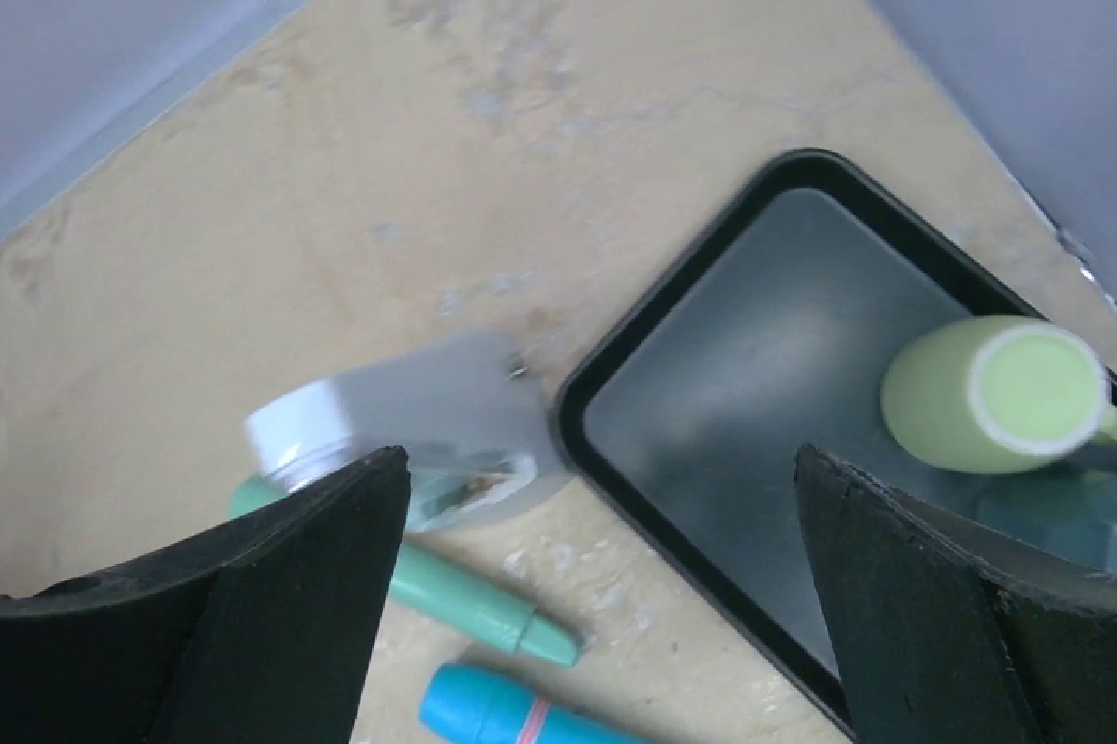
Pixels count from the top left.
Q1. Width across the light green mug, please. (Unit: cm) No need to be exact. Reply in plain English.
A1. Edge to edge, the light green mug spans 7 cm.

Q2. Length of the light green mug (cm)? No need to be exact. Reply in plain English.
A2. The true length of the light green mug, not its pixel size, is 11 cm.

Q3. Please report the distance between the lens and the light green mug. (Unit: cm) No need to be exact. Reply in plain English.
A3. From the lens, the light green mug is about 29 cm away.

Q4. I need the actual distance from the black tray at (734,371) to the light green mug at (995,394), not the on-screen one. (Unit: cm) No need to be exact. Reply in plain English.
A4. The direct distance between the black tray at (734,371) and the light green mug at (995,394) works out to 15 cm.

